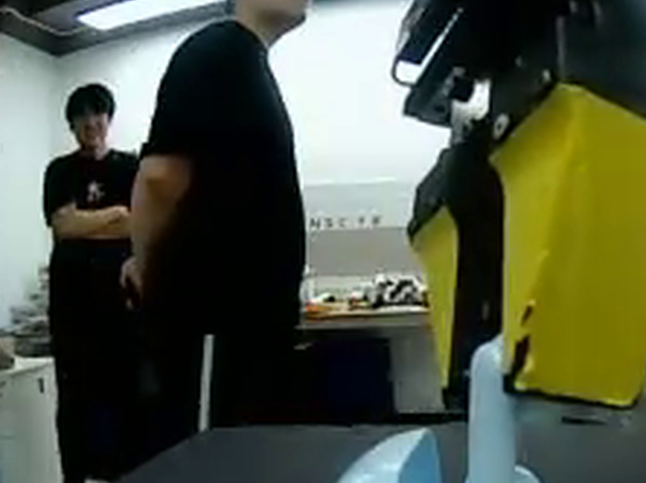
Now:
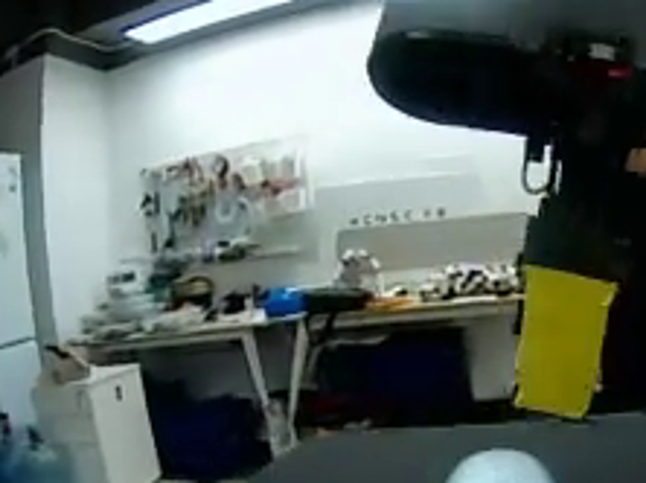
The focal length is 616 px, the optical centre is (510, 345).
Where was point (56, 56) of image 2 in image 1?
[9, 36]
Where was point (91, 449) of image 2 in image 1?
[10, 442]
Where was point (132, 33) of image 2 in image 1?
[86, 18]
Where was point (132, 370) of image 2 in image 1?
[51, 364]
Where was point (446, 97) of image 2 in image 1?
moved
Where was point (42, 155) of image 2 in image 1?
out of view
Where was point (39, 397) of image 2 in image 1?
out of view
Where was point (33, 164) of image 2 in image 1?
out of view
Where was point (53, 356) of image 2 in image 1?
out of view
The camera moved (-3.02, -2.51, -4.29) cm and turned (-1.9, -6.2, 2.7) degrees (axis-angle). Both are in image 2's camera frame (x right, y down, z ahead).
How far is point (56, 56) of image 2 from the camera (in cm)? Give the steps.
Same point in image 1: (9, 36)
Lens distortion: too large to triangulate
Depth by eye ≈ 270.3 cm
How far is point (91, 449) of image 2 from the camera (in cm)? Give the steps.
Same point in image 1: (10, 442)
Lens distortion: too large to triangulate
Depth by eye ≈ 223.7 cm
